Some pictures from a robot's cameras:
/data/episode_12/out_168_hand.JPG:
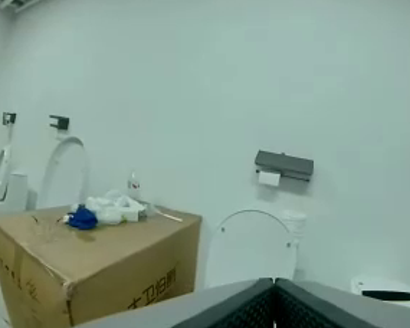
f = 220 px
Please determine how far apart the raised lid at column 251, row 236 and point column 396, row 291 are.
~75.8 centimetres
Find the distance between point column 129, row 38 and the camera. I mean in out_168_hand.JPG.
I'd estimate 152.9 centimetres.
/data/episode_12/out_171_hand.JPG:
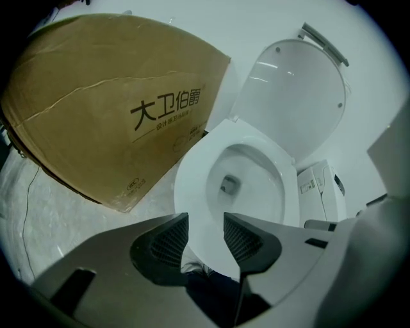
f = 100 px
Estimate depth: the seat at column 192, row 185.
17.7 centimetres from the camera.
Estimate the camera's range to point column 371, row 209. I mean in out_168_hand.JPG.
About 86.8 centimetres.
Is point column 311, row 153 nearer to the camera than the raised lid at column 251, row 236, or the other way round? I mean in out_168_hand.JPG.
That's the raised lid at column 251, row 236.
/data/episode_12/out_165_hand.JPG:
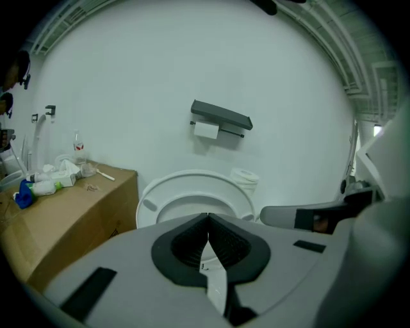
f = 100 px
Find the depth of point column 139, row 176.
It's roughly 50.7 centimetres from the lens.
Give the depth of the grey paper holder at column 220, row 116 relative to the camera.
37.8 centimetres, roughly.
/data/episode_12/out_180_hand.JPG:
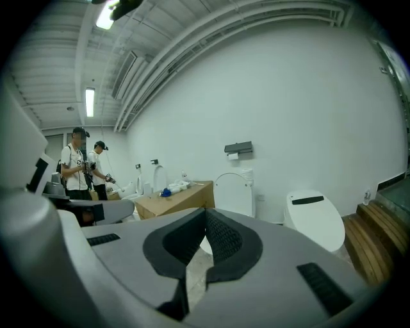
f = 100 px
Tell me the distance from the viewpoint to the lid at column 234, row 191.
It's roughly 81.1 centimetres from the lens.
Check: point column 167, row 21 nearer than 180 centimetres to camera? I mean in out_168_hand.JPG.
yep
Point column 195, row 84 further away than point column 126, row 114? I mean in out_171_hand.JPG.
yep
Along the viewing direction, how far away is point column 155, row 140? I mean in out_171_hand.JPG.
The camera is 33.6 centimetres from point column 155, row 140.
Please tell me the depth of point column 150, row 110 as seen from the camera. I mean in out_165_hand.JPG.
The camera is 41.2 centimetres from point column 150, row 110.
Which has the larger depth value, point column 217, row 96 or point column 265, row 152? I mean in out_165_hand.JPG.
Probably point column 265, row 152.
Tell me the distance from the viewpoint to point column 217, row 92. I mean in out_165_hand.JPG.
Estimated at 41.7 centimetres.
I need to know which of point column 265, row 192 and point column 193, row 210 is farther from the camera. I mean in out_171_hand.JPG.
Point column 265, row 192.
